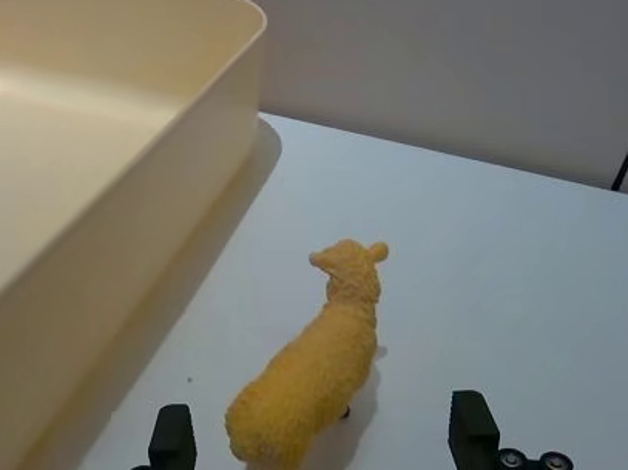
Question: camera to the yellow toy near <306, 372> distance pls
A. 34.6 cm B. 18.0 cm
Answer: B. 18.0 cm

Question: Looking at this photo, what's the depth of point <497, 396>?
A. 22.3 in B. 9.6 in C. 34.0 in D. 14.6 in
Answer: B. 9.6 in

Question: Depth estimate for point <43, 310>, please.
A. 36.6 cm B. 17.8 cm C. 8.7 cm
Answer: B. 17.8 cm

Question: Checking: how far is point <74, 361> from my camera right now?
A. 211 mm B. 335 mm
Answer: A. 211 mm

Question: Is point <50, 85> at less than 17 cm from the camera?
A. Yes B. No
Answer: B. No

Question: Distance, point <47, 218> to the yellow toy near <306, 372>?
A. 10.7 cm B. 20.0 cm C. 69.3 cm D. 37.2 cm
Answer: B. 20.0 cm

